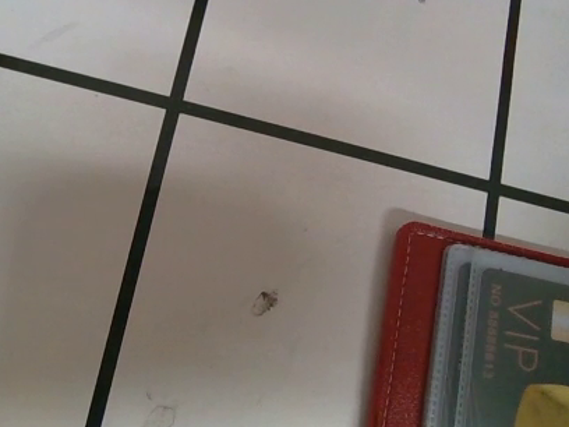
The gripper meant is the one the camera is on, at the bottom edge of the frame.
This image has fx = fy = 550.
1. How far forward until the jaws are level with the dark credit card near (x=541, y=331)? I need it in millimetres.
52 millimetres
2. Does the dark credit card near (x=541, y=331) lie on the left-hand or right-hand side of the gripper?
right
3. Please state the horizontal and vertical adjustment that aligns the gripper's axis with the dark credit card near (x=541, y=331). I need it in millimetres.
right by 82 millimetres; down by 25 millimetres
